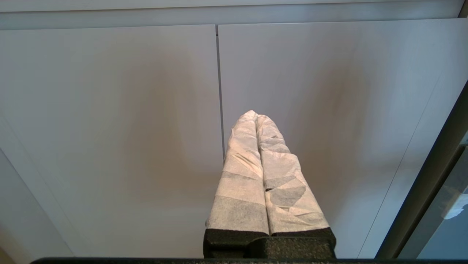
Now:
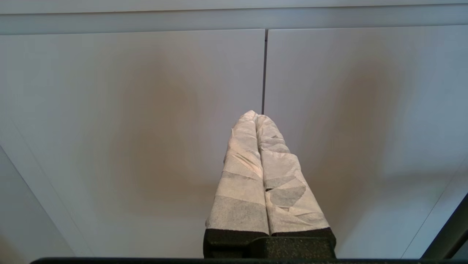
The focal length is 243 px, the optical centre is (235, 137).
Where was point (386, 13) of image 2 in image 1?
[325, 11]
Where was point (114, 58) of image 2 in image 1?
[90, 51]
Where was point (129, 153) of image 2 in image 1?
[108, 139]
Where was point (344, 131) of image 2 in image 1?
[301, 117]
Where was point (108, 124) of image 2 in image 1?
[88, 111]
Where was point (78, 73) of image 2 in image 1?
[58, 65]
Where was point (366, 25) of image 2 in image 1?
[308, 21]
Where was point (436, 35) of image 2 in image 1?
[370, 30]
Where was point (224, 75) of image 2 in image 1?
[188, 66]
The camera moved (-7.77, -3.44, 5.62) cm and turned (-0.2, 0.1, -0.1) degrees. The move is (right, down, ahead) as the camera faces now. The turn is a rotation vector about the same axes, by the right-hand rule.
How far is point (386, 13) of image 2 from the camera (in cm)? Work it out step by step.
In image 1: (325, 11)
Lens distortion: small
Corrected for the turn = (325, 11) rotated by (0.2, -0.1, 0.1) degrees = (325, 10)
Parallax in x = 325 - 386 = -61 px
Pixels from centre = 325 - 235 = 90 px
Depth = (focal length · move right - pixels from centre · move ahead) / parallax = (243 · (-7.77) - 90 · 5.62) / (-61) = (-1888.11 - 505.8) / (-61) = -2393.91 / (-61) = 39.2 cm
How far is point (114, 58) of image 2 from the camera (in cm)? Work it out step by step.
In image 1: (90, 51)
Lens distortion: small
Corrected for the turn = (90, 51) rotated by (0.2, -0.1, 0.1) degrees = (89, 50)
Parallax in x = 89 - 114 = -25 px
Pixels from centre = 89 - 235 = -146 px
Depth = (focal length · move right - pixels from centre · move ahead) / parallax = (243 · (-7.77) - (-146) · 5.62) / (-25) = (-1888.11 - (-820.52)) / (-25) = -1067.59 / (-25) = 42.7 cm
